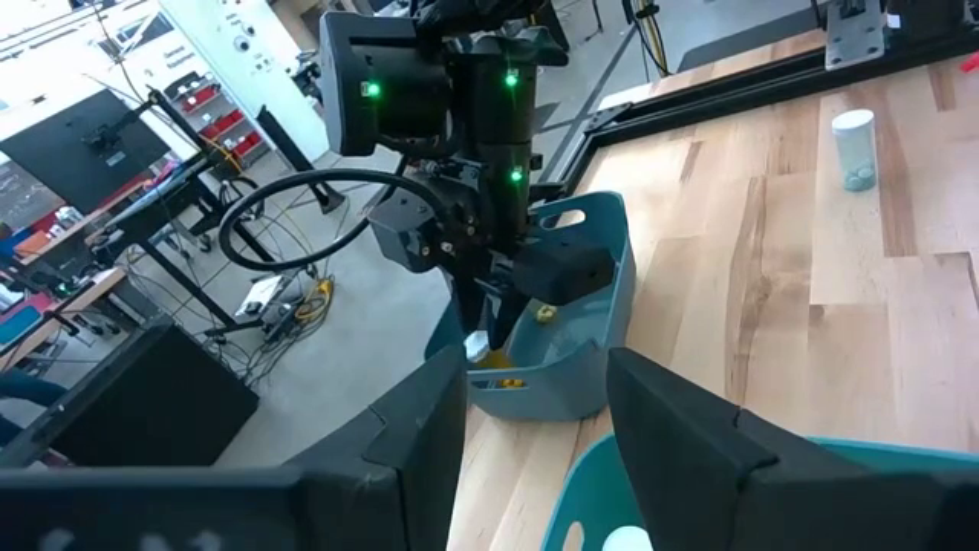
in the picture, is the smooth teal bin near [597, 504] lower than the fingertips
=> yes
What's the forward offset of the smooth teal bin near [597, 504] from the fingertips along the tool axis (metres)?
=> 0.104 m
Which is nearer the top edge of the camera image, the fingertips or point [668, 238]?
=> point [668, 238]
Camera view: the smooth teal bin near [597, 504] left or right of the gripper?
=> right
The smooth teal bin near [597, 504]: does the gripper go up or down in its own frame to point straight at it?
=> down
